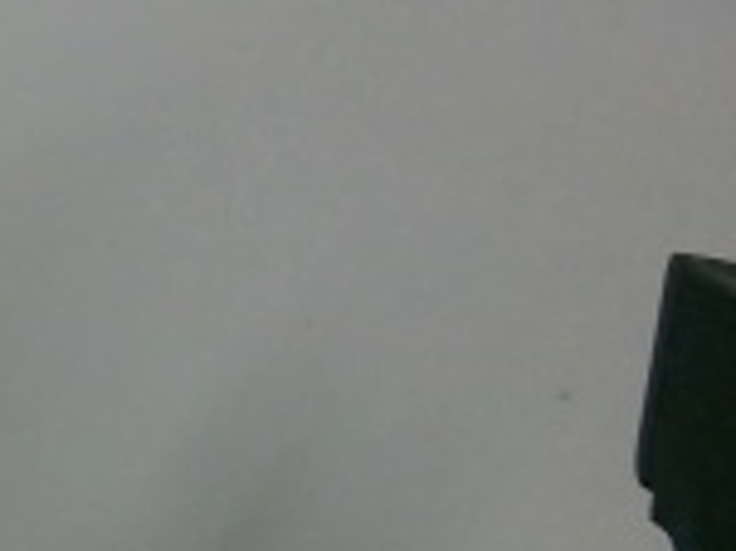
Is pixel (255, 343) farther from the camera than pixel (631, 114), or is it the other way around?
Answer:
pixel (631, 114)
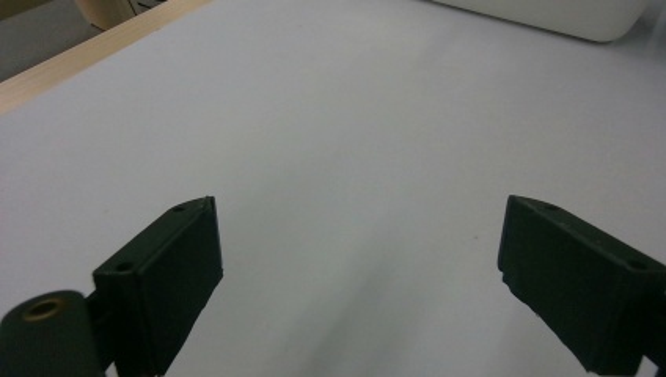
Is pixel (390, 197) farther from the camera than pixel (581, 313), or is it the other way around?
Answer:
pixel (390, 197)
